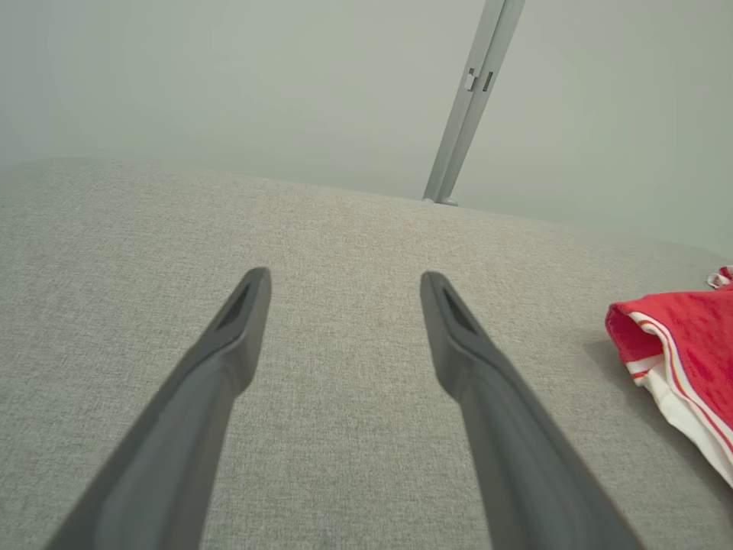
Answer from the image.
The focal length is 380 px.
point 630,32 rearward offset from point 156,354 = 44.6 cm.
nearer item, point 486,348 vs point 624,296 = Point 486,348.
lens-to-point 389,305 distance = 29.0 cm.
est. distance point 486,348 to point 156,354 = 20.3 cm.
point 570,426 depth estimate = 24.5 cm.
camera range to point 394,341 = 26.2 cm.
Distance (point 394,341, point 389,305) = 3.7 cm.
